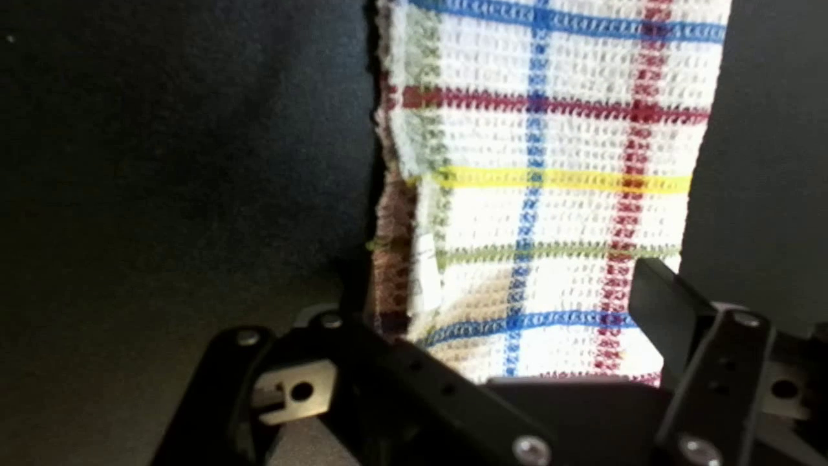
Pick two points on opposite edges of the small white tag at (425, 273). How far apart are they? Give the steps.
Real span ≈ 2.7 cm
Endpoints: (425, 311), (427, 233)
Apparent span = √((427 − 425)² + (311 − 233)²) = 78 px
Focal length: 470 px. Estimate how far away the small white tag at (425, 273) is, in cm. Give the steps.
Depth = focal length × real span ÷ apparent span = 470 × 2.7 ÷ 78 = 16.3 cm
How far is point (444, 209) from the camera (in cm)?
16.3
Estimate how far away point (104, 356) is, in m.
0.138
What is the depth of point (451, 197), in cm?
16.4
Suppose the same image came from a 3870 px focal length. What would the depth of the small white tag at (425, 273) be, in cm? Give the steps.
Depth = focal length × real span ÷ apparent span = 3870 × 2.7 ÷ 78 = 134.0 cm
